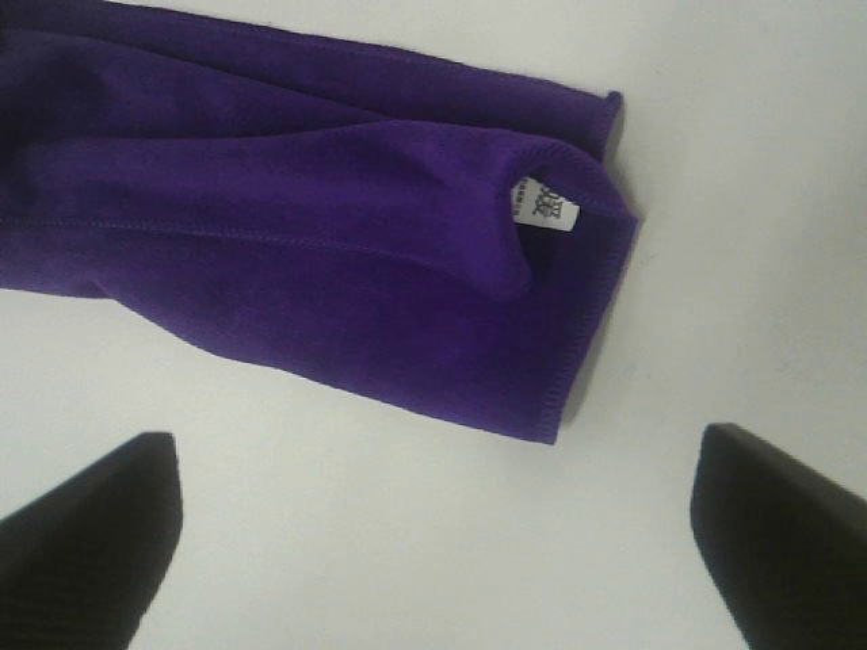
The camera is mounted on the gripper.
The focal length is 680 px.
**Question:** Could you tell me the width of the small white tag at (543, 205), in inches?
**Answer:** My estimate is 0.6 in.

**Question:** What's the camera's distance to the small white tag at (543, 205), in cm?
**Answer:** The depth is 25.3 cm.

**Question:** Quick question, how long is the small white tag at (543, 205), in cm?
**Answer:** About 2.6 cm.

